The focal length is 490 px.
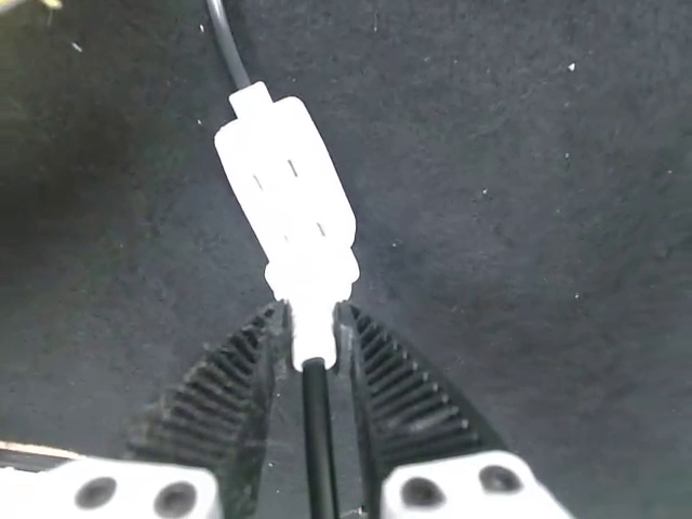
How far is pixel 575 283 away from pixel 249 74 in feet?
0.451

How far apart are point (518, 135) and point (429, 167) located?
30mm

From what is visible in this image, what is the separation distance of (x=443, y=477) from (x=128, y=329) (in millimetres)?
153

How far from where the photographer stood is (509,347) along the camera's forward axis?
196mm

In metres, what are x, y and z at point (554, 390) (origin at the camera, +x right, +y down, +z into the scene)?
(0.089, 0.057, 0.206)

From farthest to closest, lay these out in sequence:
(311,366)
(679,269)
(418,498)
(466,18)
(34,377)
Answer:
1. (34,377)
2. (679,269)
3. (466,18)
4. (311,366)
5. (418,498)

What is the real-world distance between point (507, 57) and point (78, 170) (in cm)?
14.3

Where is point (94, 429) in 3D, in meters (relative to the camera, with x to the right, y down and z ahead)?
(-0.107, 0.077, 0.214)

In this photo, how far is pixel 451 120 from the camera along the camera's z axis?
6.23 inches

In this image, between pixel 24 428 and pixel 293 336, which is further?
pixel 24 428

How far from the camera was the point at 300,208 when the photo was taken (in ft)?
0.475

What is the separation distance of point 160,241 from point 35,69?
0.214 ft

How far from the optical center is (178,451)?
0.272ft

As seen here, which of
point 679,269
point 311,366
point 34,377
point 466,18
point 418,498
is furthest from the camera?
point 34,377

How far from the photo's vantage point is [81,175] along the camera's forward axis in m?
0.166

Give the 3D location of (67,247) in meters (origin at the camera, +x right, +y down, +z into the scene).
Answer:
(-0.098, -0.002, 0.178)

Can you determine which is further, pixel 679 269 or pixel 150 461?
pixel 679 269

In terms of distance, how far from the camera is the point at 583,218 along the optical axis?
0.567 ft

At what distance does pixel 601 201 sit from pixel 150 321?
0.171 meters

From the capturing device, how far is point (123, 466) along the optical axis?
0.251 ft

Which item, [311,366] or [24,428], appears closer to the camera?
[311,366]

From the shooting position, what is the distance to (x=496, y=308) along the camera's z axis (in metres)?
0.189

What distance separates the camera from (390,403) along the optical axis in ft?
0.307
